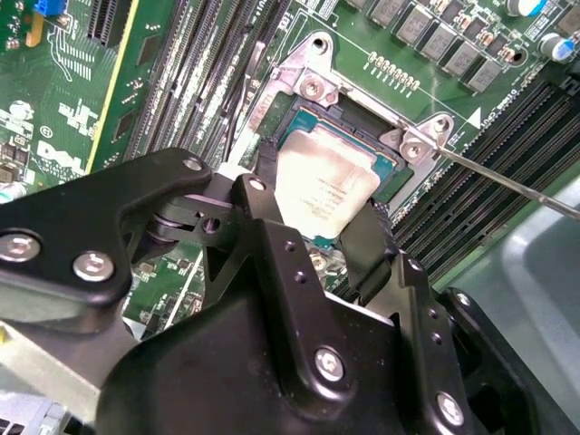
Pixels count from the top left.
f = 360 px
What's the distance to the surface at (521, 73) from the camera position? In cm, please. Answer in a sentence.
It's roughly 13 centimetres from the lens.
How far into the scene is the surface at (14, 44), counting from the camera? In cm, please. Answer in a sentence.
It's roughly 12 centimetres from the lens.
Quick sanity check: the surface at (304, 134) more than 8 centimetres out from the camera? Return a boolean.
true
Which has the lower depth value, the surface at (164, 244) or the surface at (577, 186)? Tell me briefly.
Looks like the surface at (164, 244).
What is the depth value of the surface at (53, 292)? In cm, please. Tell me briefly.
About 6 centimetres.
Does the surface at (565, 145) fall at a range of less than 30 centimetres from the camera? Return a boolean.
true
